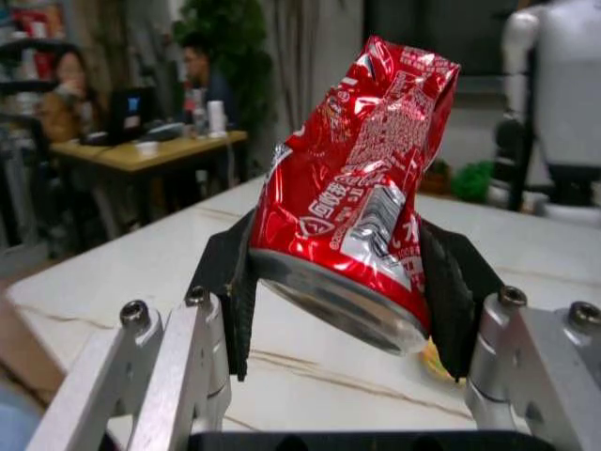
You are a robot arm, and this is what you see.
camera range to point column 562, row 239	61 centimetres
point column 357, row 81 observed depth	13 centimetres
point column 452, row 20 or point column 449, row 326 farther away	point column 452, row 20
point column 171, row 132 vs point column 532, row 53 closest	point column 532, row 53
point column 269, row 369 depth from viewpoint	38 centimetres
